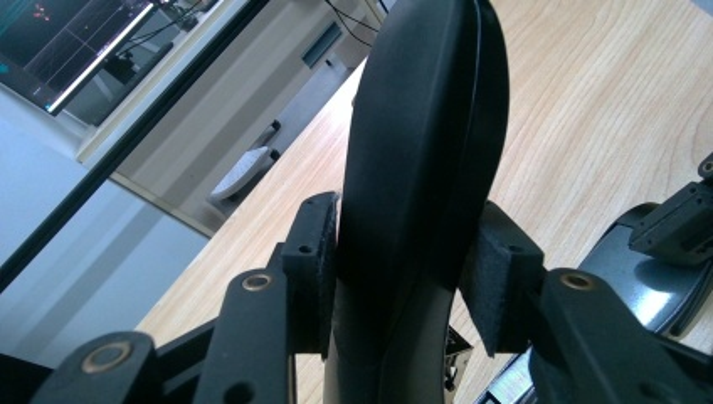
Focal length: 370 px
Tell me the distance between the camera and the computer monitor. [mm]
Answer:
1423 millimeters
